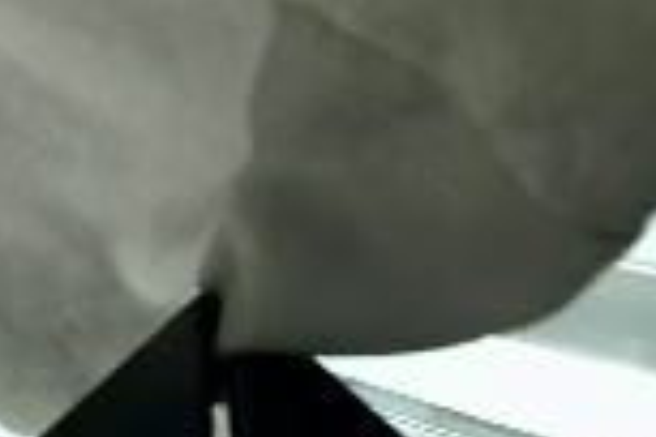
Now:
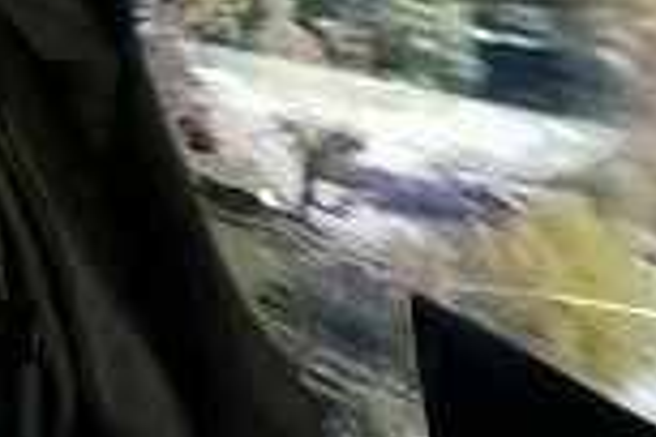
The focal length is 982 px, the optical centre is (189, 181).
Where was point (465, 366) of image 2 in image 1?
on the gripper
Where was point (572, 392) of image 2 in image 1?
on the gripper
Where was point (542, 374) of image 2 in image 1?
on the gripper
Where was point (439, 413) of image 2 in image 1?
on the gripper
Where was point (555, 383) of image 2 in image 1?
on the gripper
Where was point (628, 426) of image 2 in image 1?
on the gripper
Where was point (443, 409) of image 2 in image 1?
on the gripper
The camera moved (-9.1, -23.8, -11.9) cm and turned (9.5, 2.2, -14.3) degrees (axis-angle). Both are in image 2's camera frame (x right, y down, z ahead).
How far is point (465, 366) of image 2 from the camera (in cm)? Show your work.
Match in image 1: it moves with the camera, so can't triangulate
Depth by eye: about 13.7 cm
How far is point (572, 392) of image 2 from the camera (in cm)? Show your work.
Match in image 1: it moves with the camera, so can't triangulate
Depth by eye: about 12.4 cm
